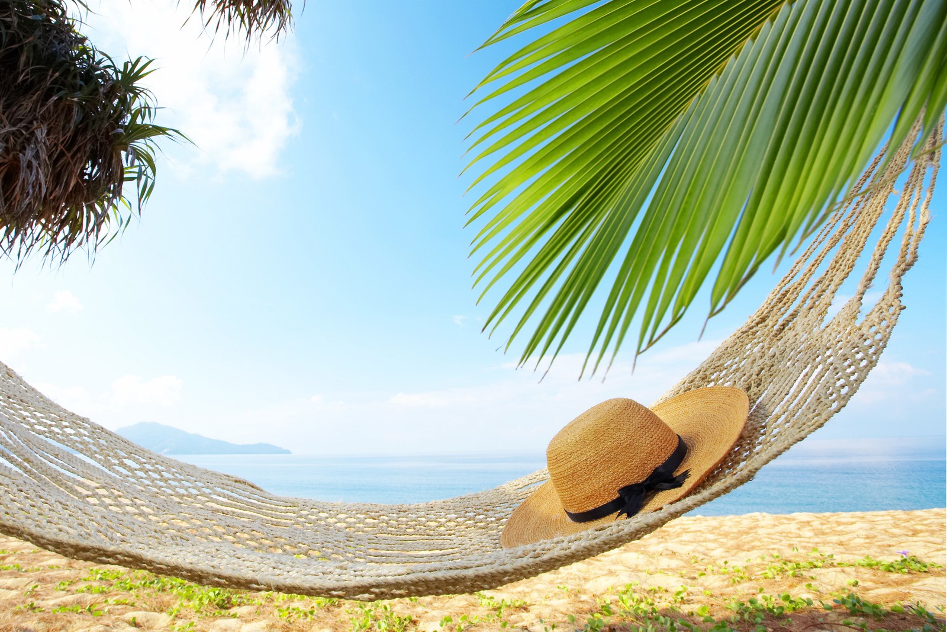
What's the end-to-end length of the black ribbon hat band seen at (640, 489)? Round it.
17 cm
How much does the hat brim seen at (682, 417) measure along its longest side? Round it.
40 cm
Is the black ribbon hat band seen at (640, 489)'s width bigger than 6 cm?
no
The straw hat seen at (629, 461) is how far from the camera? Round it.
86 cm
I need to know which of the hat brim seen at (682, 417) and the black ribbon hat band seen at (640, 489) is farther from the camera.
the hat brim
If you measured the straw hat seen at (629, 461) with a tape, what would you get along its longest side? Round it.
38 cm
